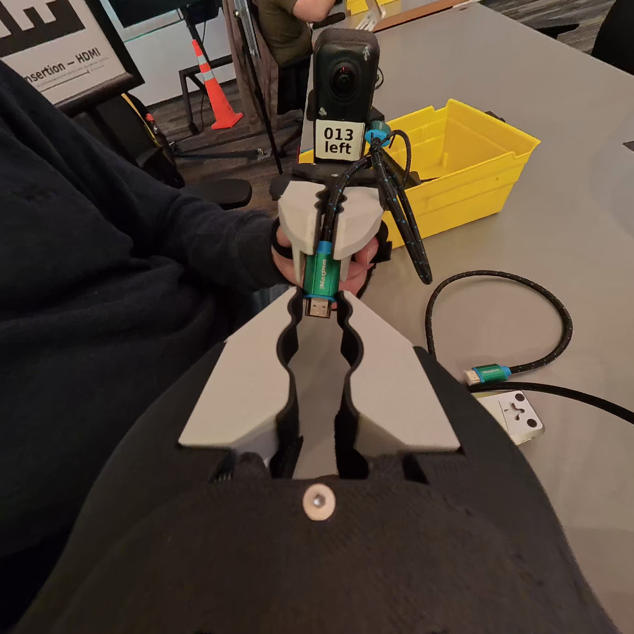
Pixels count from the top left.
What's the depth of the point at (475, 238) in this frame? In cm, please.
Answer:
40.6 cm.
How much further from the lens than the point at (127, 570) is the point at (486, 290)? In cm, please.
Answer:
30.9 cm.
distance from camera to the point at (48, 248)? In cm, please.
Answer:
21.1 cm.
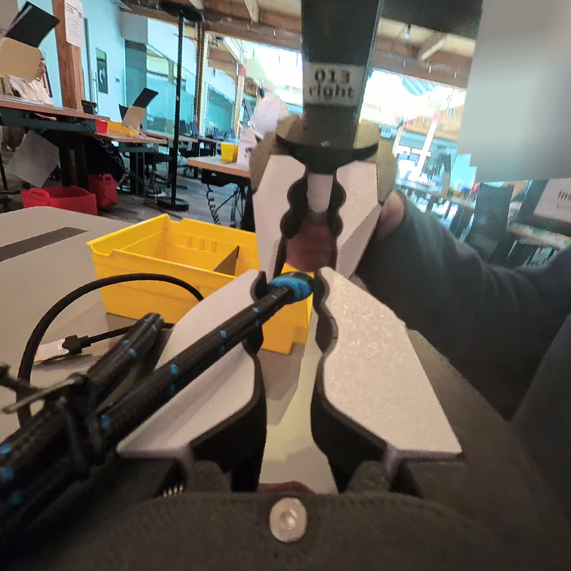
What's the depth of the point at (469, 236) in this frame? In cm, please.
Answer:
267.6 cm.
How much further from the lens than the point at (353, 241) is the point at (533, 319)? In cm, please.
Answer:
15.1 cm.
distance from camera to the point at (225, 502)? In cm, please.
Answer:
5.0 cm.
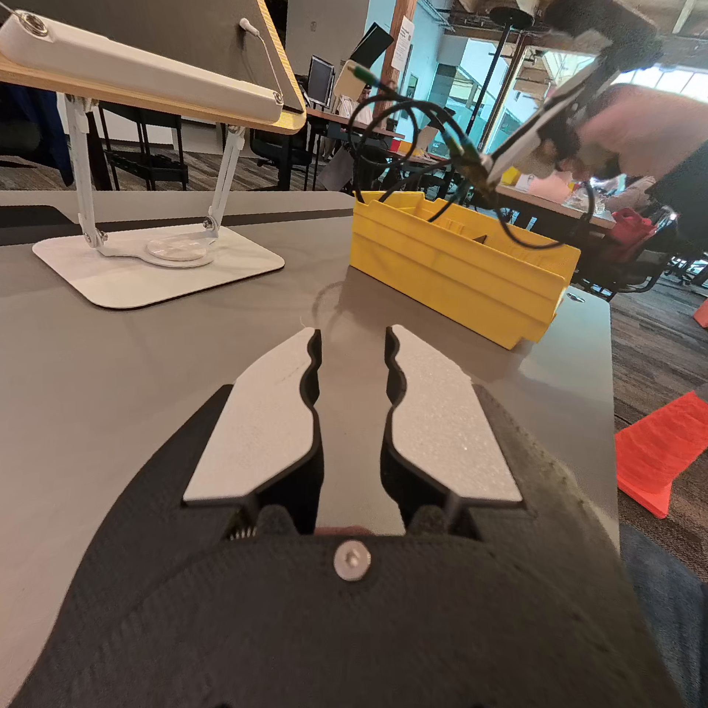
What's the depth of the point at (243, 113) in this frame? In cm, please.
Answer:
29.3 cm.
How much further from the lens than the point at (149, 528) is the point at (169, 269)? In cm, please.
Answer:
27.4 cm.
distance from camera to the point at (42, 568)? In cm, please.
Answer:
12.7 cm.
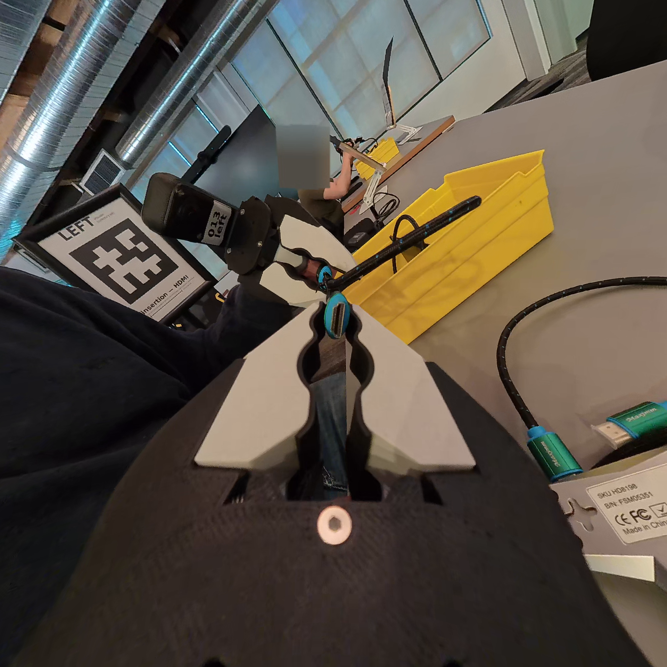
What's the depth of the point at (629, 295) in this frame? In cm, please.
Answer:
24.8 cm.
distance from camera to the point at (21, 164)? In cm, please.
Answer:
272.7 cm.
